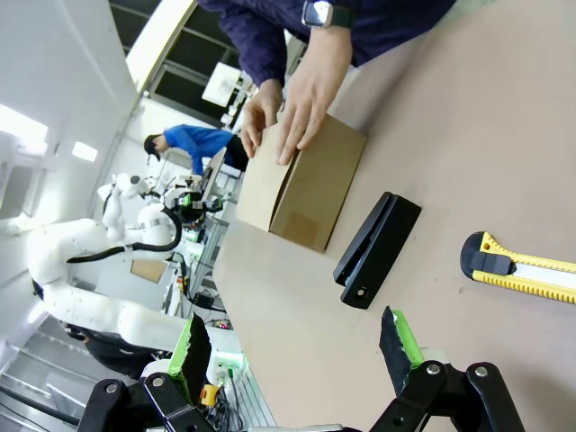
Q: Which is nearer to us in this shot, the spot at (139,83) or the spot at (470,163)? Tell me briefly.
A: That's the spot at (470,163).
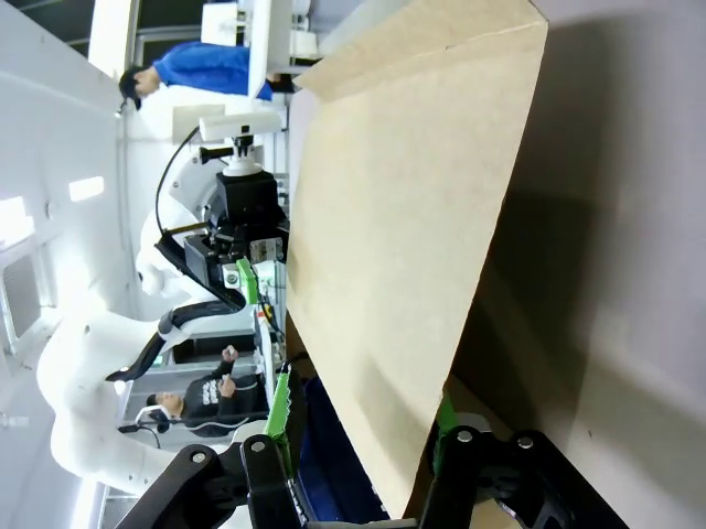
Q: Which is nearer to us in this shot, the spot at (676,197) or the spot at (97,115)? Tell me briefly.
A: That's the spot at (676,197).
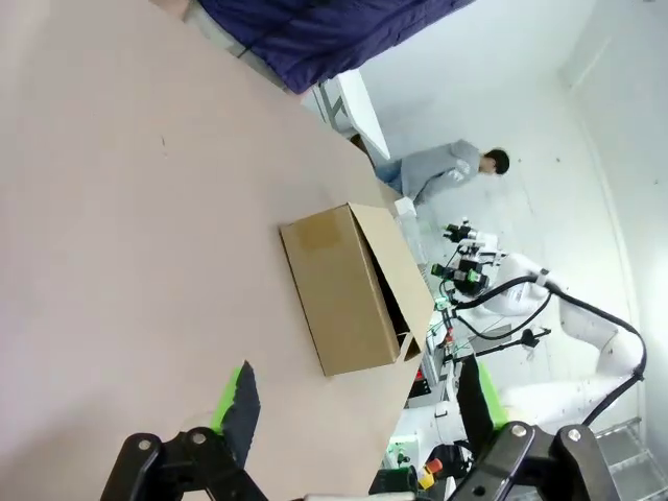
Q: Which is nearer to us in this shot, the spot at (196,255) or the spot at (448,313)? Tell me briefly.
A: That's the spot at (196,255).
